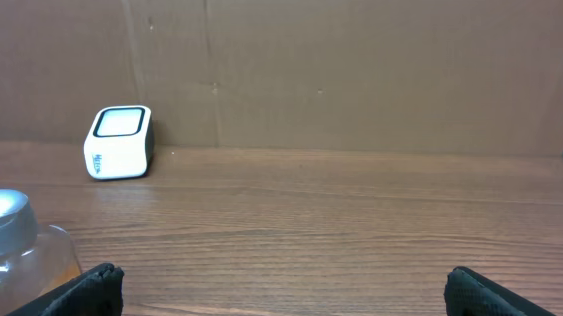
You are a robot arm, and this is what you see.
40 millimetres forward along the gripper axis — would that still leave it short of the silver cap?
Yes.
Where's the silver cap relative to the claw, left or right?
Left, no doubt.
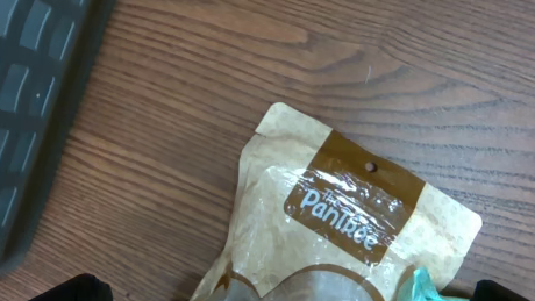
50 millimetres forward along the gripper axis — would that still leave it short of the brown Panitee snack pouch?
Yes.
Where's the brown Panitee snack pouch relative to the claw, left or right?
Right, no doubt.
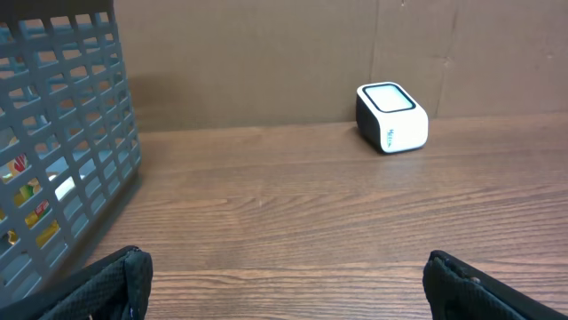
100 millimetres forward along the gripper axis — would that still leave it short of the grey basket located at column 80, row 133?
Yes.
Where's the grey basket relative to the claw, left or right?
Left, no doubt.
